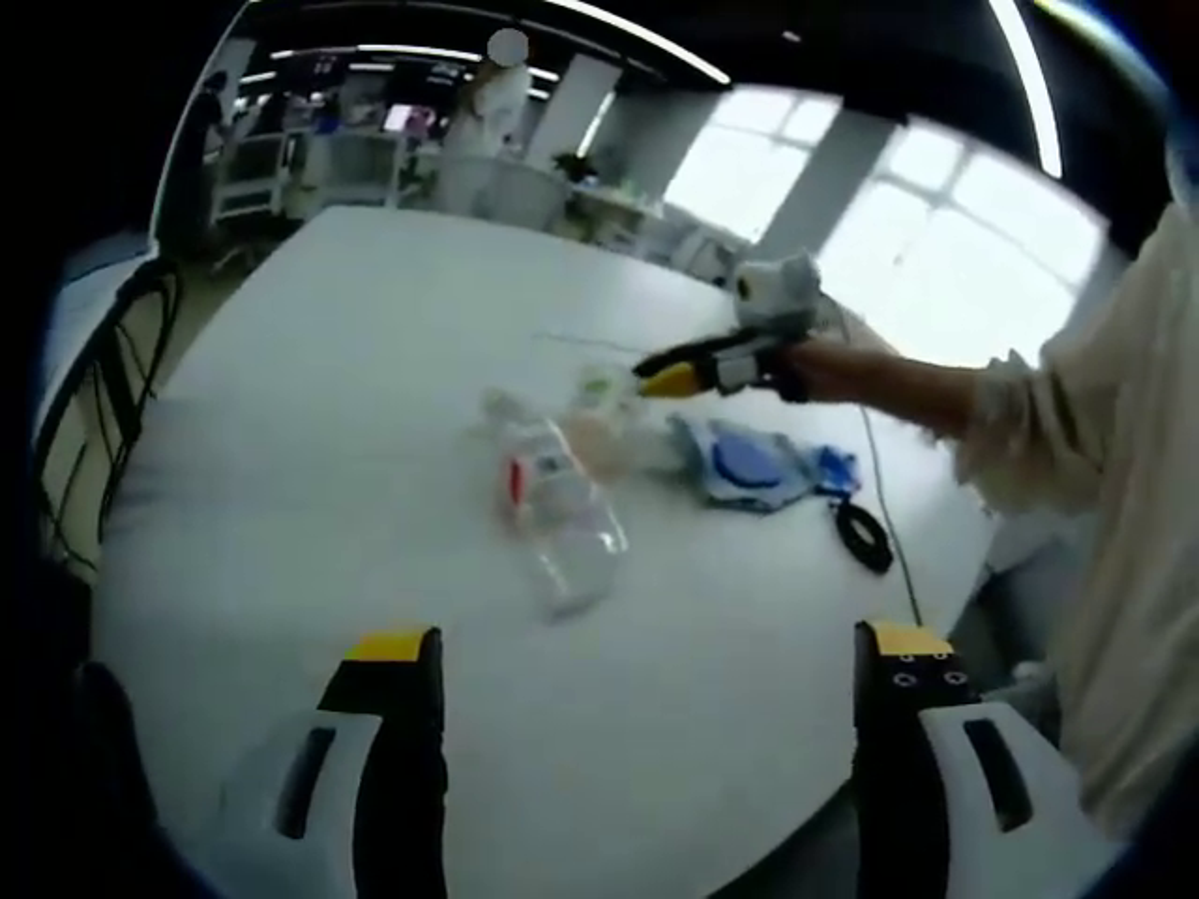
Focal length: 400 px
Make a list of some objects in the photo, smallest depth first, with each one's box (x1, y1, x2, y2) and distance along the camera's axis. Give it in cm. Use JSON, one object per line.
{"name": "clear plastic bottle", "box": [483, 391, 628, 616], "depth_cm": 27.5}
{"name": "blue wipes packet", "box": [671, 416, 815, 513], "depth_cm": 42.7}
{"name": "black tape ring", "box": [836, 502, 894, 575], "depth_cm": 47.9}
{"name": "white office chair", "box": [429, 154, 500, 217], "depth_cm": 94.2}
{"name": "white office chair", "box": [485, 159, 570, 232], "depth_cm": 104.2}
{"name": "white office chair", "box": [590, 219, 644, 258], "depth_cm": 266.8}
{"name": "white office chair", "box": [631, 217, 695, 268], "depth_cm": 273.7}
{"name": "white office chair", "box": [669, 225, 748, 287], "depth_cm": 276.9}

